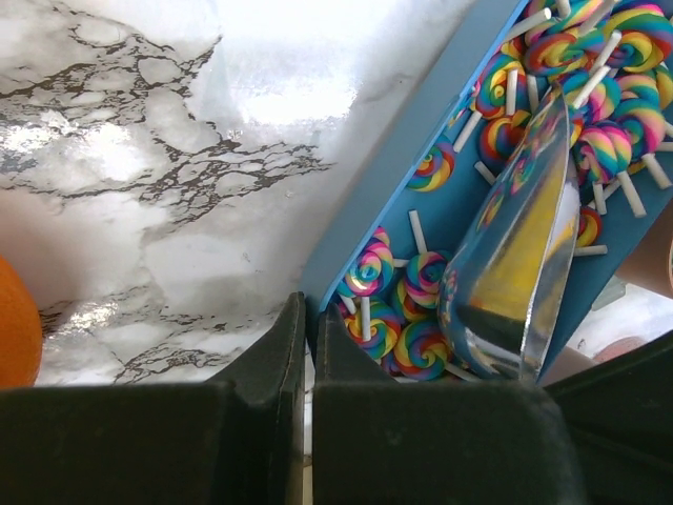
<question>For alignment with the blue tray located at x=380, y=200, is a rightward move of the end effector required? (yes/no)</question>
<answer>yes</answer>
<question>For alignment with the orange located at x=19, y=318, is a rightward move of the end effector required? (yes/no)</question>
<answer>no</answer>
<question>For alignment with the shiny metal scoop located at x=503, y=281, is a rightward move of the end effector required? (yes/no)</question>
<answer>yes</answer>
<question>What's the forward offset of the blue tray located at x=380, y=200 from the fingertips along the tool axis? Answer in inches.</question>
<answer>0.8</answer>
